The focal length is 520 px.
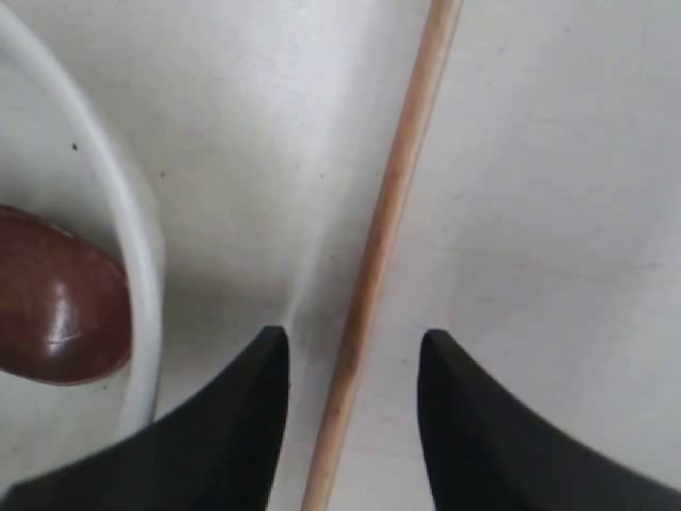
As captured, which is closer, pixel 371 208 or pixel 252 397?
pixel 252 397

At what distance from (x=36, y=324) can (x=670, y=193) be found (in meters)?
0.148

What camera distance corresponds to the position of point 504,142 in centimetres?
12.5

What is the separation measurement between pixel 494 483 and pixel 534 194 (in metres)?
0.079

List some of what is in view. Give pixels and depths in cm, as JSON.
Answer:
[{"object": "brown chopstick", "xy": [388, 203], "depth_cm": 13.0}]

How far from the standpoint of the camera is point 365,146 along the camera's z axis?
12.8 centimetres

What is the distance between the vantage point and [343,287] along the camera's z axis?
136 millimetres

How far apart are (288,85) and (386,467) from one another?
10.5cm

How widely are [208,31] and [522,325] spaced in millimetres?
106

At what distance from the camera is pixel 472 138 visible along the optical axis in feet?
0.413

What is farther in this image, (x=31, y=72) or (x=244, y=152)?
(x=244, y=152)

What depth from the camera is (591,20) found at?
11.9 cm

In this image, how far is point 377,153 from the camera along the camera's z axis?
0.421ft

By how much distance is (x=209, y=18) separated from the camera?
0.412 feet

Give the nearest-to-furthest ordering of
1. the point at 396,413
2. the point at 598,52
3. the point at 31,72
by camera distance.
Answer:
the point at 31,72 < the point at 598,52 < the point at 396,413

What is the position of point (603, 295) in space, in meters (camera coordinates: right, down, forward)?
(0.065, 0.015, 0.131)

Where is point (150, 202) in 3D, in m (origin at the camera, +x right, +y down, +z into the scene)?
(-0.049, -0.008, 0.136)

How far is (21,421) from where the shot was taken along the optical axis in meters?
0.136
